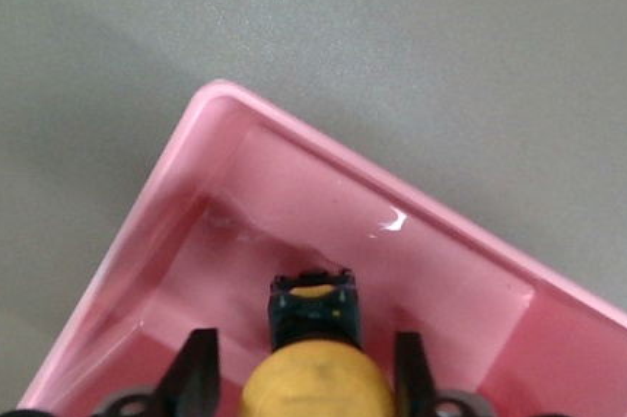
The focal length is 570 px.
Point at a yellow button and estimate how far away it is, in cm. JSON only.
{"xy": [314, 416], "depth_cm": 13.4}
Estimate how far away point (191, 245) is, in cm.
20.8
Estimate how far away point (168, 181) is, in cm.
13.9
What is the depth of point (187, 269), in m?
0.209
